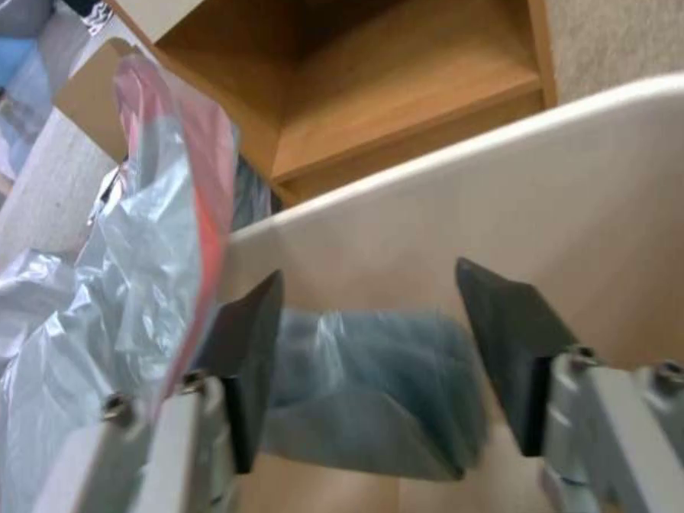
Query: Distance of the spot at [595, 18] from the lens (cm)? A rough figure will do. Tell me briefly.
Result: Looks like 44 cm.
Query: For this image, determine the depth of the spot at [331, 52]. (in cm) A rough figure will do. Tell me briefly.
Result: Maybe 58 cm.
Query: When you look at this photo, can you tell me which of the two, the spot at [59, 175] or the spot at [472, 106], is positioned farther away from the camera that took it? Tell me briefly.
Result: I think the spot at [59, 175].
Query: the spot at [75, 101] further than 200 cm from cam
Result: No.
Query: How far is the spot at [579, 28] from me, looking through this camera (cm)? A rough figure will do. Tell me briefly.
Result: Roughly 45 cm from the viewpoint.
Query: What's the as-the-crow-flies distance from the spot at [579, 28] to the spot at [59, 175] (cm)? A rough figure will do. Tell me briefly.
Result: Around 185 cm.
